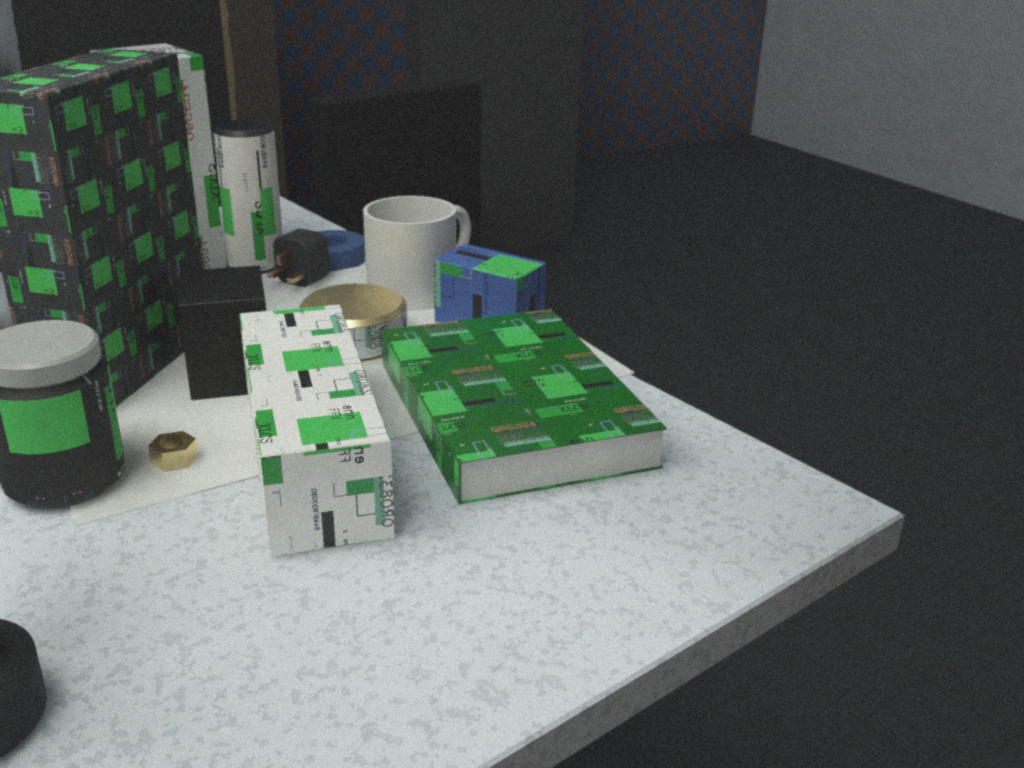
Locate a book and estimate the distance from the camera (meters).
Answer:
(517, 405), 0.679 meters

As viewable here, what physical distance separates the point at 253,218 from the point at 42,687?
552 millimetres

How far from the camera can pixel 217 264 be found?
0.962 meters

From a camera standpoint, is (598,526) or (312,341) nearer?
(598,526)

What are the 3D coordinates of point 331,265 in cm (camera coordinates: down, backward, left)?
(-11.2, -97.4, 17.0)

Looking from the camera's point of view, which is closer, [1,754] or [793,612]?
[1,754]

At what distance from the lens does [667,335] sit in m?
2.655

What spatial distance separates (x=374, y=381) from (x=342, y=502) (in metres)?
0.209

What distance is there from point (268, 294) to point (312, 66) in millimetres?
2799

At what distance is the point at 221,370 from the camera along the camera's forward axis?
0.734 metres

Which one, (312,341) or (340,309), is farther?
(340,309)

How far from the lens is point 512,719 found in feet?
1.555

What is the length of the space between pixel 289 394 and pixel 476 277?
260 millimetres

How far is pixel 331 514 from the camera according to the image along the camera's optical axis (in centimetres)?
57.6

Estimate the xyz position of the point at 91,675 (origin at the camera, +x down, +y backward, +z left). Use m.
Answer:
(0.139, -0.494, 0.201)

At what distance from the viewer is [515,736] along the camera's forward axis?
0.465m

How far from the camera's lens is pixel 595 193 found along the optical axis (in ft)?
12.367

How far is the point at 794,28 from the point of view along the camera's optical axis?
4286mm

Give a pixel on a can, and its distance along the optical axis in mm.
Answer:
(248,191), 926 mm
